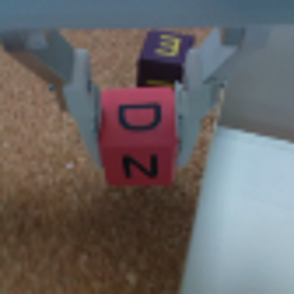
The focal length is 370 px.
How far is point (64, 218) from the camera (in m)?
0.20
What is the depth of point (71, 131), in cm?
24.3
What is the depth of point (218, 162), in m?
0.39
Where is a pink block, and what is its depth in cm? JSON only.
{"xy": [138, 141], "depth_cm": 17.0}
